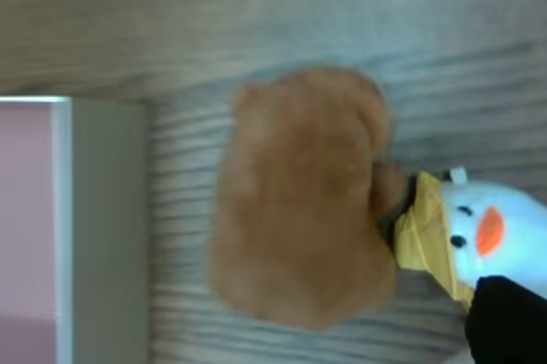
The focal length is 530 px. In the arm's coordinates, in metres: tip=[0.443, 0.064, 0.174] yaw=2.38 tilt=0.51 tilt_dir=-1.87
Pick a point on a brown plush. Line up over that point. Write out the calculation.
Brown plush: pixel (301, 215)
Spot straight below the gripper: (283, 213)
Error right in the picture ~ 0.006 m
Error up in the picture ~ -0.001 m
Picture right, in the arm's axes = (cos(yaw), sin(yaw)) = (cos(2.38), sin(2.38)) = (-0.724, 0.690)
Picture up, in the arm's axes = (-sin(yaw), cos(yaw)) = (-0.690, -0.724)
Move = error right * picture right + error up * picture up = 0.006 * (-0.724, 0.690) + (-0.001) * (-0.690, -0.724) = (-0.004, 0.005) m
Target = tip + move = (0.443, 0.064) + (-0.004, 0.005) = (0.439, 0.069) m
Length of the move = sqrt((-0.004)**2 + 0.005**2) = 0.006 m
Lined up before the move (within 0.02 m)? 0.006 < 0.02, so yes
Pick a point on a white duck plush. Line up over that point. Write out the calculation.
White duck plush: pixel (541, 264)
Spot straight below the gripper: (283, 213)
Error right in the picture ~ 0.097 m
Error up in the picture ~ -0.019 m
Picture right, in the arm's axes = (cos(yaw), sin(yaw)) = (cos(2.38), sin(2.38)) = (-0.724, 0.690)
Picture up, in the arm's axes = (-sin(yaw), cos(yaw)) = (-0.690, -0.724)
Move = error right * picture right + error up * picture up = 0.097 * (-0.724, 0.690) + (-0.019) * (-0.690, -0.724) = (-0.057, 0.081) m
Target = tip + move = (0.443, 0.064) + (-0.057, 0.081) = (0.386, 0.145) m
Length of the move = sqrt((-0.057)**2 + 0.081**2) = 0.099 m
Lined up before the move (within 0.02 m)? 0.099 >= 0.02, so no
